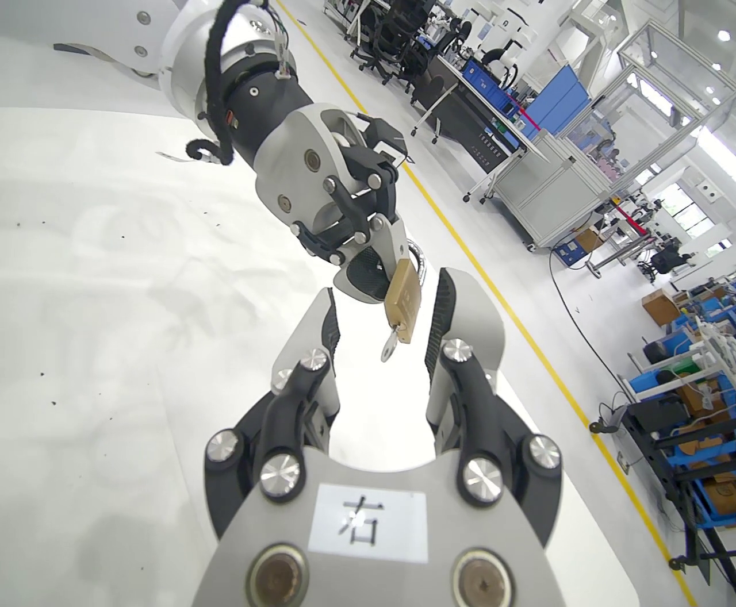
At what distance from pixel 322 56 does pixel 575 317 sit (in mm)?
4122

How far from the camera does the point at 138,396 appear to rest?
22.3 cm

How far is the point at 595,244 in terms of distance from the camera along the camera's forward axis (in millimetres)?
3334

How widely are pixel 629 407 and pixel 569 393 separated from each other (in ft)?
1.319

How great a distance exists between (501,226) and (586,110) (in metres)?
1.362

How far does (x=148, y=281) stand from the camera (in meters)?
0.277

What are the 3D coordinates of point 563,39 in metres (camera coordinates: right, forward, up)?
(3.555, 4.728, 4.711)

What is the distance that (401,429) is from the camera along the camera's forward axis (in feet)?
1.058

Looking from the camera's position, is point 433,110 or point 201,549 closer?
point 201,549

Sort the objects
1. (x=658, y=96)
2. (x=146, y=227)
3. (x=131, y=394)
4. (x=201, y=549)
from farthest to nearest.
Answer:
(x=658, y=96)
(x=146, y=227)
(x=131, y=394)
(x=201, y=549)

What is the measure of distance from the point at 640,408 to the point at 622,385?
2.795ft

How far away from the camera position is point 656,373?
2.396 m

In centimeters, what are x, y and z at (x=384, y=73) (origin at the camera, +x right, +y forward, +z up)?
(15.4, 372.2, 302.7)

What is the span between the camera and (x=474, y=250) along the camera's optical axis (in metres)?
2.410

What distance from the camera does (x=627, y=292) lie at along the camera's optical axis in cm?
429.7

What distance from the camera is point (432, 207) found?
2435mm

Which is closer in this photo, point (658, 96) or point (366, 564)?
point (366, 564)

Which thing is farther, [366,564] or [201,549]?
[201,549]

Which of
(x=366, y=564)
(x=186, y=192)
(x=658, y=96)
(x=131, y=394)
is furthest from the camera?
(x=658, y=96)

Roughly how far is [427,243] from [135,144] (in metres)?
1.888

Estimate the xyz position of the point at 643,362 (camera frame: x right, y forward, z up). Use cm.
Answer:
(315.9, 303.8, -85.4)

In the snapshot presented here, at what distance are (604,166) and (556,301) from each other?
4.742ft

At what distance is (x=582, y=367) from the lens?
2239mm
